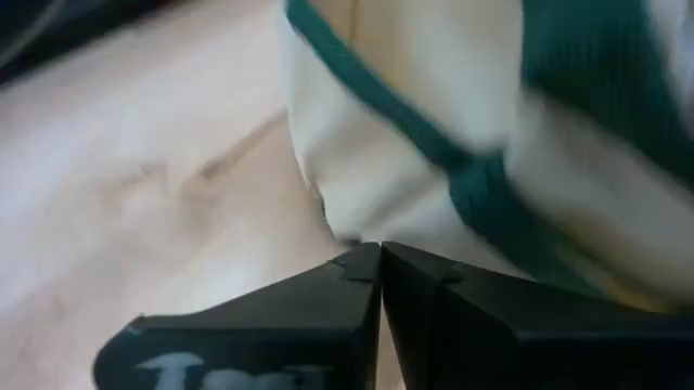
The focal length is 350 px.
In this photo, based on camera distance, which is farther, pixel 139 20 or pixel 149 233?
pixel 139 20

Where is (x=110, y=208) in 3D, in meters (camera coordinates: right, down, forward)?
(-0.106, 0.005, 0.155)

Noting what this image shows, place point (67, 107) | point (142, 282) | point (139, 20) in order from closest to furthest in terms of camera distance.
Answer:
point (142, 282)
point (67, 107)
point (139, 20)

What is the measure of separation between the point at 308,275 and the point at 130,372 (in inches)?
1.34

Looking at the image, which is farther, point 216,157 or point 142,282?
point 216,157

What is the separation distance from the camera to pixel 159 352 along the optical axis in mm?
38

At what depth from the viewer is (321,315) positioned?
46mm

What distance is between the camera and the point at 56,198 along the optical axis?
0.153 meters

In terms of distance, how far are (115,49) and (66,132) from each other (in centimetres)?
5.4

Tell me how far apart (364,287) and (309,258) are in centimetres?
10.2

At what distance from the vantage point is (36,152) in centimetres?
15.9

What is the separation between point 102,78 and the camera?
178 mm

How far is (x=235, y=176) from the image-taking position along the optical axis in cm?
17.0

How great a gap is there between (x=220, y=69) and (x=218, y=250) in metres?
0.101

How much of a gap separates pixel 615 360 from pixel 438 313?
0.092 ft

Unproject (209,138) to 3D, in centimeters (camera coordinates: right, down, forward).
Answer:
(-7.0, -3.0, 17.5)

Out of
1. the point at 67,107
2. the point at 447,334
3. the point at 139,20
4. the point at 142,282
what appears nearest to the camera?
the point at 447,334

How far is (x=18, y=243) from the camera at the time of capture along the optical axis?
144mm

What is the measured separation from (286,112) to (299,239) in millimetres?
71

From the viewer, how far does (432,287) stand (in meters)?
0.066

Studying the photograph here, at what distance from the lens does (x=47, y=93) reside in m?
0.170

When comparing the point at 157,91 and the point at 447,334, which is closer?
the point at 447,334

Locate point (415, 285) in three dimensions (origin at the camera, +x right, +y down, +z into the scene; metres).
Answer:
(0.014, 0.018, 0.074)
